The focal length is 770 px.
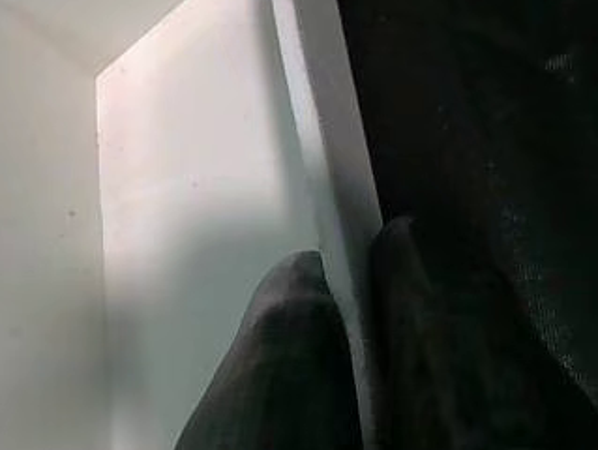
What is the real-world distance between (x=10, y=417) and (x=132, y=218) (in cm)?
4.3

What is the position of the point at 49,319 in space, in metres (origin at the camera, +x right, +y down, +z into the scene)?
(-0.042, 0.016, 0.126)

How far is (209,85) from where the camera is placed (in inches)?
5.48

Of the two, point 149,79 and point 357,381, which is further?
point 149,79

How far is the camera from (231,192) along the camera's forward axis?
0.13 metres

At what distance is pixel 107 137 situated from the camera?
15.2cm

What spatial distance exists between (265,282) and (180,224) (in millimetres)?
53

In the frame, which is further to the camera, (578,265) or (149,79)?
(149,79)

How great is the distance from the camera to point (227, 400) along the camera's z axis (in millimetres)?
70

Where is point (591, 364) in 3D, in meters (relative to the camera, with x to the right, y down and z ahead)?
(0.037, 0.018, 0.098)

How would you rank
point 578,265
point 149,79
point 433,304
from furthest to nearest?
point 149,79 → point 578,265 → point 433,304

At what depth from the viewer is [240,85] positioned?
0.439 feet

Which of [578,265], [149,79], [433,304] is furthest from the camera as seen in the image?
[149,79]

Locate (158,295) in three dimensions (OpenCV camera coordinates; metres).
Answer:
(-0.025, 0.012, 0.133)

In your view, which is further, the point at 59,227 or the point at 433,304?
the point at 59,227

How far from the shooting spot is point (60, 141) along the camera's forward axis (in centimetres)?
14.5

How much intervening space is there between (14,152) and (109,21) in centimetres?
3.6

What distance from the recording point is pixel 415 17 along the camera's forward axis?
5.02 inches

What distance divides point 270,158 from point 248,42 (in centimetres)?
2.3

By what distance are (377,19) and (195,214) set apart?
46mm

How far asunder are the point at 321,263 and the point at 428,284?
14 mm

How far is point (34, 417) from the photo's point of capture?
11.7 centimetres

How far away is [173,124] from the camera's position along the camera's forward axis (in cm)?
14.3
